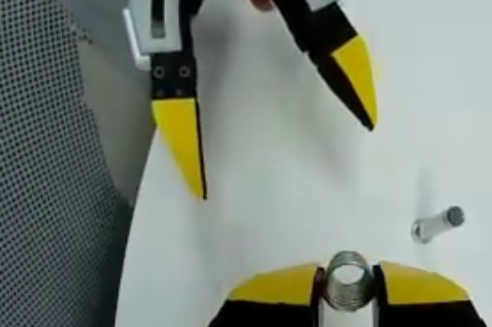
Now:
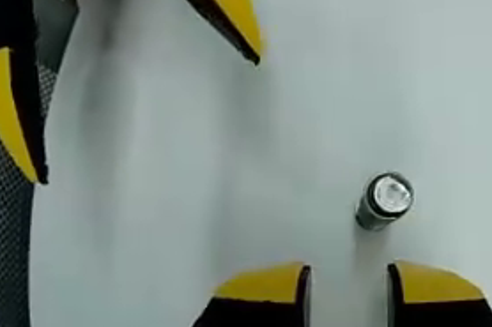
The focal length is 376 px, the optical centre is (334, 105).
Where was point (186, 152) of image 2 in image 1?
[279, 178]
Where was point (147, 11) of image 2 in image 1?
[246, 60]
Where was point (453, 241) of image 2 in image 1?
[458, 260]
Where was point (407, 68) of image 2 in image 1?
[440, 138]
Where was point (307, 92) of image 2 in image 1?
[370, 147]
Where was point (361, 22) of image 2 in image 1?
[412, 99]
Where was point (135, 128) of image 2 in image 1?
[236, 153]
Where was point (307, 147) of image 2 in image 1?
[368, 185]
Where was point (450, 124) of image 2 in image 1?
[464, 181]
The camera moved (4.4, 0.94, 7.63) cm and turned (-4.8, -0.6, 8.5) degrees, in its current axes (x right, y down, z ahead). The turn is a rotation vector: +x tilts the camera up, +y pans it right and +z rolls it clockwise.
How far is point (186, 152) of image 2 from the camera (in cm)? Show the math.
Match in image 1: (279, 178)
Lens distortion: too large to triangulate
Depth ≈ 17.2 cm
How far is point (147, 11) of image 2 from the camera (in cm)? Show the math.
Match in image 1: (246, 60)
Lens distortion: too large to triangulate
Depth ≈ 20.8 cm
